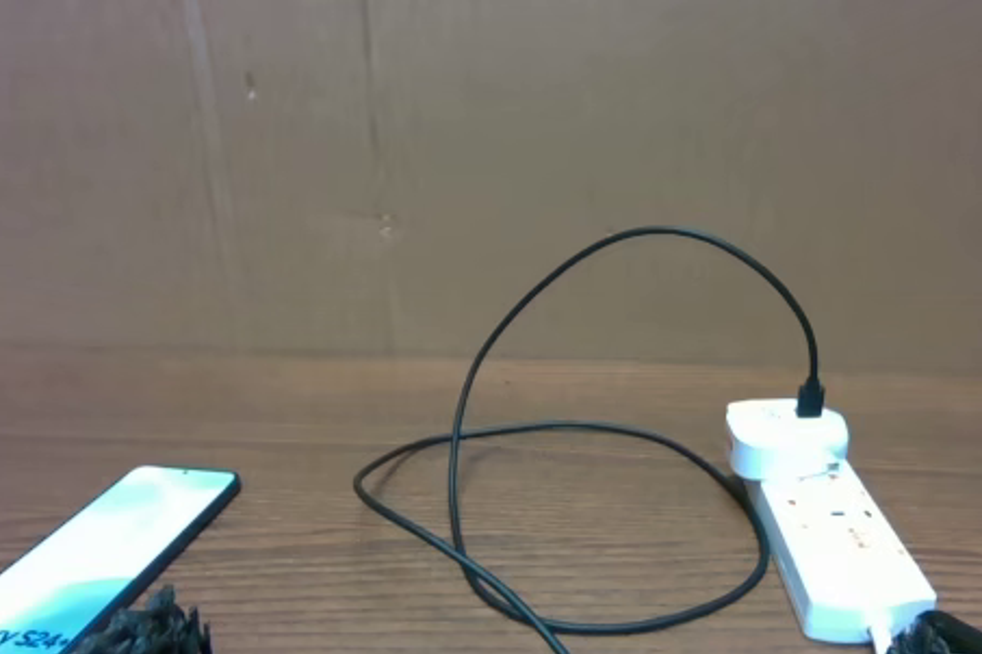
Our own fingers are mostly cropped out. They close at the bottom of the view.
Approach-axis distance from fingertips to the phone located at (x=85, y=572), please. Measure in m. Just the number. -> 0.217
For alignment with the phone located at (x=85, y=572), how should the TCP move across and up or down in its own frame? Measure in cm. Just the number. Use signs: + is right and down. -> [-25.0, 16.8]
